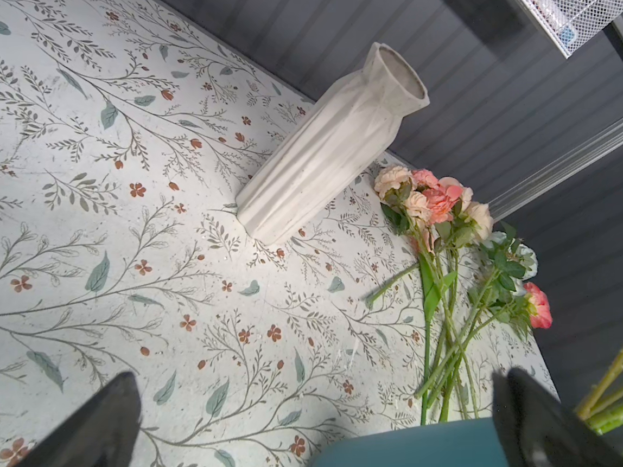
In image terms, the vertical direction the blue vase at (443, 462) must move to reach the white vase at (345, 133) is up.
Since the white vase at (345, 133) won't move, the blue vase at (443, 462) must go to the left in the image to meet it.
